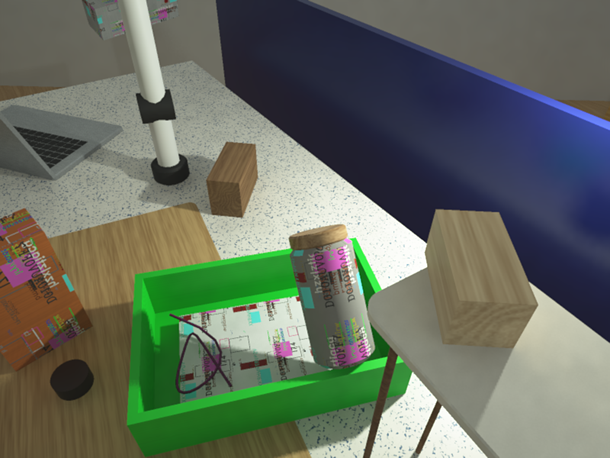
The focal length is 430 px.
Is the surface at (576, 404) or the book at pixel (245, 347) the nearer one?
A: the book at pixel (245, 347)
B: the surface at (576, 404)

B: the surface at (576, 404)

Where along the depth axis is the surface at (435, 411), counting from the camera?
A: 58cm
B: 28cm
C: 41cm

C: 41cm

how far the surface at (180, 94) from the jar at pixel (331, 297)
A: 36cm
B: 88cm
C: 57cm

B: 88cm

How far apart, point to point, are the surface at (497, 182) and the surface at (435, 411)?
A: 176cm
B: 108cm
C: 67cm
D: 41cm

D: 41cm

Which of these two is further from the camera: the block at pixel (232, 179), the surface at (333, 383)?
A: the block at pixel (232, 179)
B: the surface at (333, 383)

A: the block at pixel (232, 179)

From where this photo was taken, how far away is the jar at pixel (331, 297)?
A: 44cm
B: 70cm

A: 44cm

i need the depth for the surface at (184, 175)
A: 134cm
B: 217cm
C: 83cm

C: 83cm

